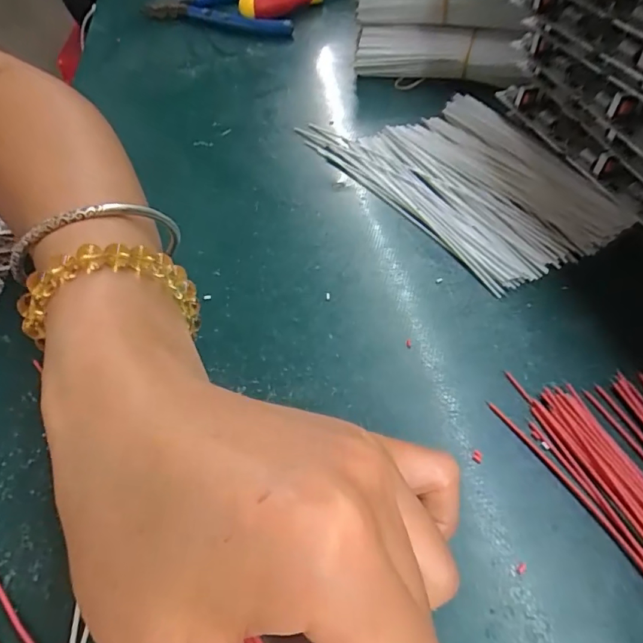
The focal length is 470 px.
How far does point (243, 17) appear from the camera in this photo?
0.394 metres

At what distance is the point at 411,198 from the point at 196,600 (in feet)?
0.723

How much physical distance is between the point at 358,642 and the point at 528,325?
159 millimetres

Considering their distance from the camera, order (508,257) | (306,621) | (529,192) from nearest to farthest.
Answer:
(306,621) → (508,257) → (529,192)

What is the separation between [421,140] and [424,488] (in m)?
0.223

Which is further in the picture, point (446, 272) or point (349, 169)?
point (349, 169)

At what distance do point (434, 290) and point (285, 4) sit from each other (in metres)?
0.287

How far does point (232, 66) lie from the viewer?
0.363m

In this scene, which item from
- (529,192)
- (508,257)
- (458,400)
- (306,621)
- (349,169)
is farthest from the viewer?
(349,169)

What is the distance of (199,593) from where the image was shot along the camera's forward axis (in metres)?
0.088

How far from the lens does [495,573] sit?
15.1 centimetres

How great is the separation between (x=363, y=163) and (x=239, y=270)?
0.107 meters

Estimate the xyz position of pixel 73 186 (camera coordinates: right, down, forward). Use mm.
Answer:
(-109, -59, 204)

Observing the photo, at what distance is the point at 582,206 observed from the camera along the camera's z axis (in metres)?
0.238

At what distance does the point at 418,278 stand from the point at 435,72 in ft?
0.587

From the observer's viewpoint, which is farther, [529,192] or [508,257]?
[529,192]

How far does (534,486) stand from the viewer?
166mm

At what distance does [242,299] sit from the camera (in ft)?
0.740

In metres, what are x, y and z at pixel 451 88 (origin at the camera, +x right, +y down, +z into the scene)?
(0.084, -0.151, 0.303)

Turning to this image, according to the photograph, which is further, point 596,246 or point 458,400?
point 596,246

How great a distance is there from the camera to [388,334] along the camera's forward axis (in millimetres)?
209

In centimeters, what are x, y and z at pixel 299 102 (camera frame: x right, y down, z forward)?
(-1.5, -15.3, 32.5)

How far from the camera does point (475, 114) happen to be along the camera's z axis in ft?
0.980
